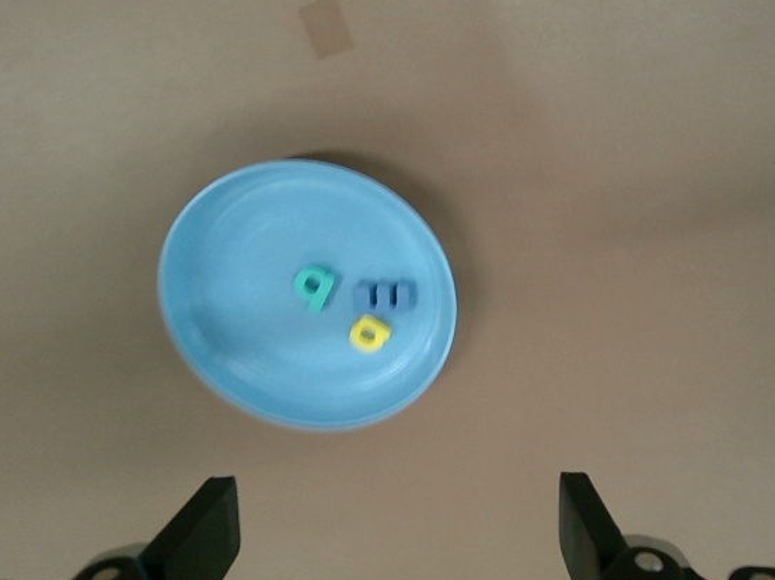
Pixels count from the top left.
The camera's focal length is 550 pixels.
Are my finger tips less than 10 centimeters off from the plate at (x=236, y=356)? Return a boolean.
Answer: False
